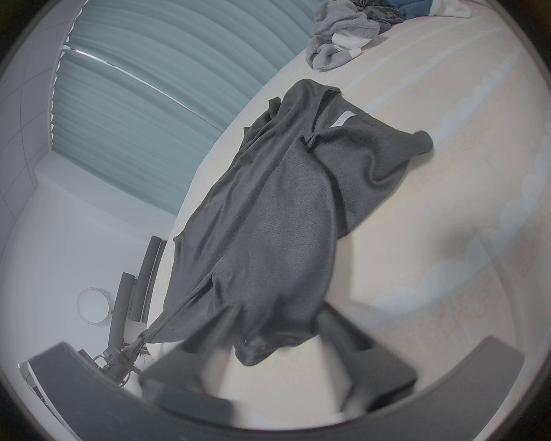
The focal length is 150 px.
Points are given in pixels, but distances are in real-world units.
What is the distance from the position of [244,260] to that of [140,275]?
226.6cm

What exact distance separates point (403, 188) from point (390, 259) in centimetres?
4.6

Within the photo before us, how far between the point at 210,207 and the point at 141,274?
210.5 cm

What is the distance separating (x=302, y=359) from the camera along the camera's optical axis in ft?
0.260

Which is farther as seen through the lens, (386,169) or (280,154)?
(280,154)

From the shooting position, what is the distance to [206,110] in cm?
118.4

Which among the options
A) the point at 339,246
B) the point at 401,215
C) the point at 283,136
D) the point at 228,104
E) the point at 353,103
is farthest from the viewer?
the point at 228,104

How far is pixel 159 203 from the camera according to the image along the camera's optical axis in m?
2.025

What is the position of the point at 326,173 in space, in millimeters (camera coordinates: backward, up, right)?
(-121, 39, 43)

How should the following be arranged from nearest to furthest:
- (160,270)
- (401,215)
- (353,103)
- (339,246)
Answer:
(401,215)
(339,246)
(353,103)
(160,270)

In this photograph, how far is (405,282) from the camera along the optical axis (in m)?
0.062

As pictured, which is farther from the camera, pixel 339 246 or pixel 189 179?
pixel 189 179

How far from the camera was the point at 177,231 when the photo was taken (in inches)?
25.49

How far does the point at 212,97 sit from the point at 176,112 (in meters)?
0.401

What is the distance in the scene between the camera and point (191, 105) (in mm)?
1119

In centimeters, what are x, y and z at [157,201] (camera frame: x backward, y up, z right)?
(-198.5, 29.6, -181.7)

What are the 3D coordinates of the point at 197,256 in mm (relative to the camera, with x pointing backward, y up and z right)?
(-269, -68, -148)

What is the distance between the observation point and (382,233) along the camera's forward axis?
3.19 inches

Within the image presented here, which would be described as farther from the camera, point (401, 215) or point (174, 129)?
point (174, 129)

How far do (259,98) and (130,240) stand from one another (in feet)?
8.423

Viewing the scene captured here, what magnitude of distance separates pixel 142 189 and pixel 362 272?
8.655 feet

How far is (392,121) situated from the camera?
0.098 m

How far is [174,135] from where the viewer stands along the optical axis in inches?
51.66
